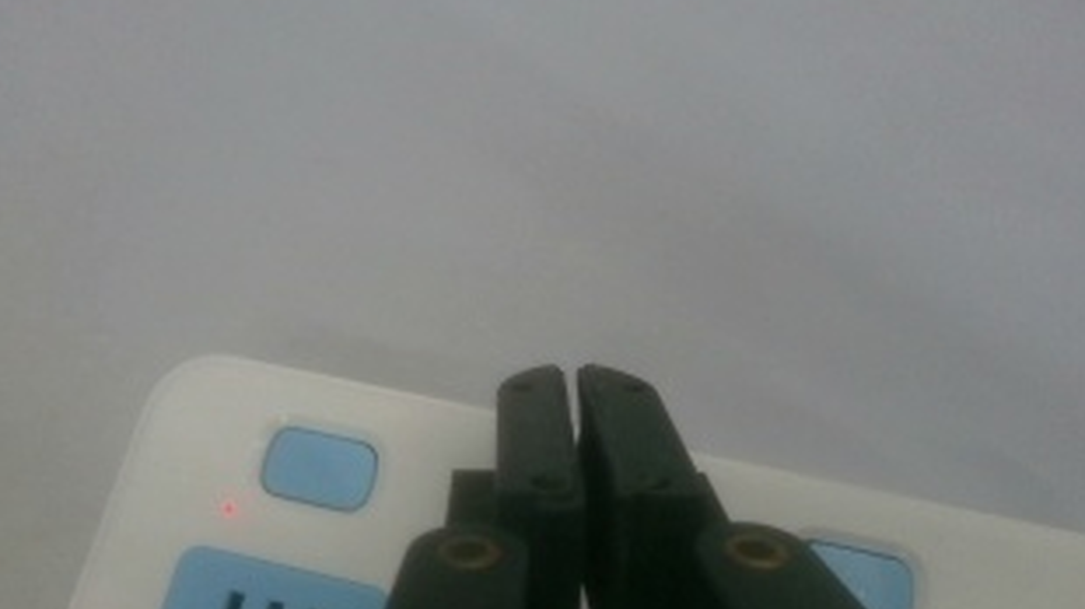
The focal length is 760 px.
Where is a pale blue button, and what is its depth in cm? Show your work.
Position in the image: (320, 470)
Opposite edges: (264, 455), (373, 482)
Size in the image = √((373 - 264)² + (482 - 455)²) = 112 px
Real size ≈ 1.8 cm
Depth = focal length · real size / size in the image = 760 · 1.8 / 112 = 12.2 cm
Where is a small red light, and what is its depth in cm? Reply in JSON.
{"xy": [229, 509], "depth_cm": 11.9}
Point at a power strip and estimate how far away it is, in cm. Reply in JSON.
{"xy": [197, 421], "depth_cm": 12.4}
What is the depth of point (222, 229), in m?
0.17
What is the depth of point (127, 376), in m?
0.16
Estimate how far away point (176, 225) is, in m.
0.17
